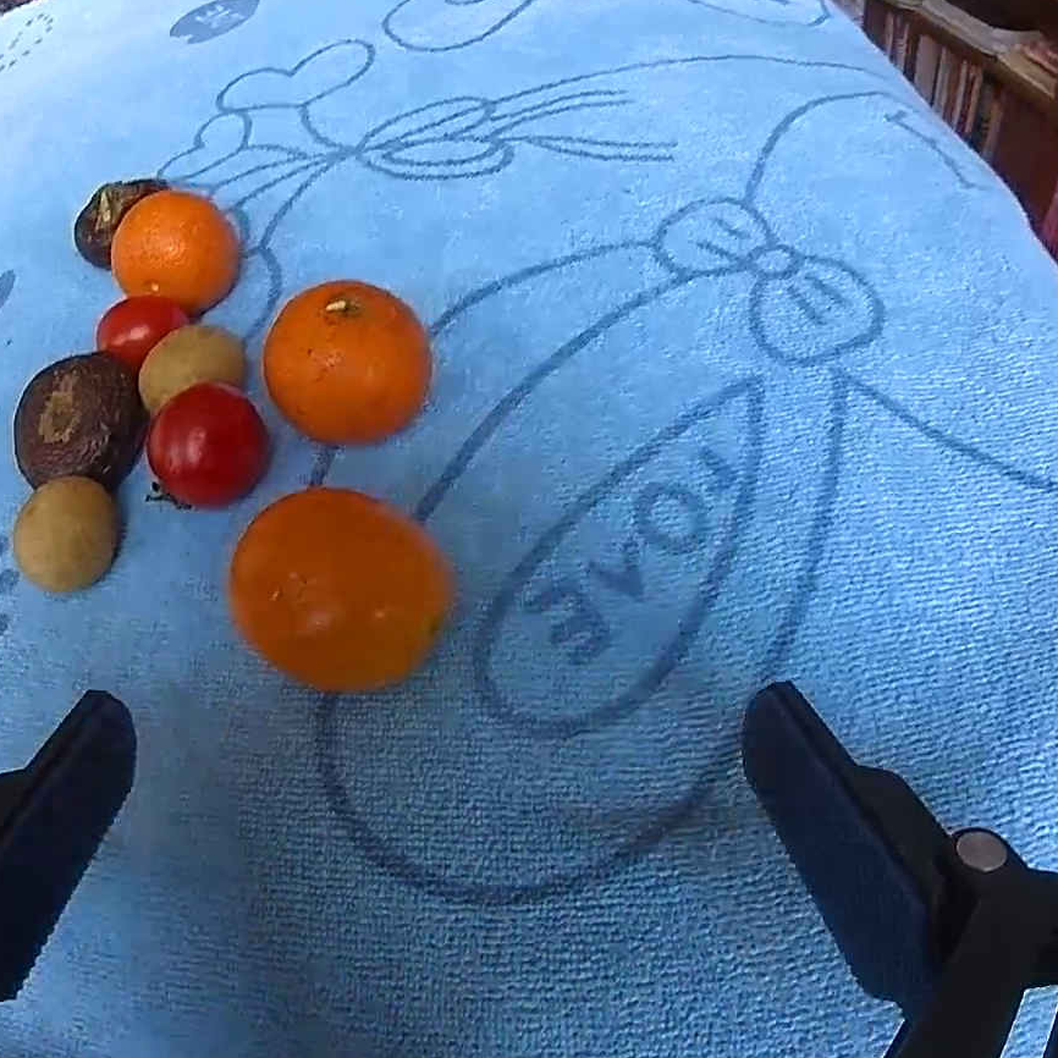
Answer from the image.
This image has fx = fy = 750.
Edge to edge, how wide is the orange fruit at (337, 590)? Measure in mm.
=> Something like 39 mm.
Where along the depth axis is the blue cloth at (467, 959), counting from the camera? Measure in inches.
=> Depth: 4.1 in.
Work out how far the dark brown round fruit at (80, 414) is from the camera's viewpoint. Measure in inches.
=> About 6.9 in from the camera.
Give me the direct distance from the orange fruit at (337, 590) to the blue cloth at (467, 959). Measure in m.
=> About 0.066 m apart.
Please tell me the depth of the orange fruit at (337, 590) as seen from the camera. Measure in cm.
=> Maybe 12.3 cm.
